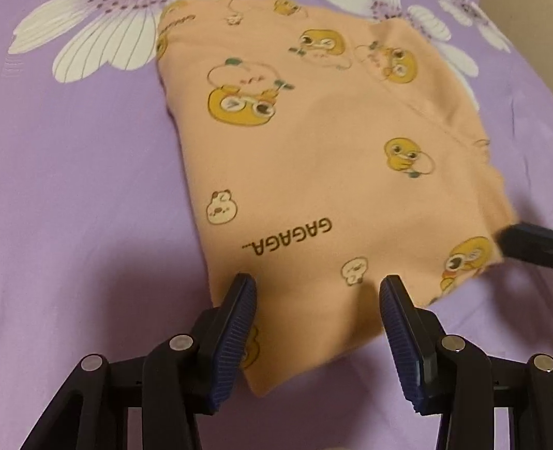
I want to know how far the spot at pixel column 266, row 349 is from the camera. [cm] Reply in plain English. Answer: About 11.7 centimeters from the camera.
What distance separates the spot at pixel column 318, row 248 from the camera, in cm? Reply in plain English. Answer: Roughly 12.6 centimeters.
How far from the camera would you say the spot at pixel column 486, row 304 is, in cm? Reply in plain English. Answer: Its depth is about 16.8 centimeters.
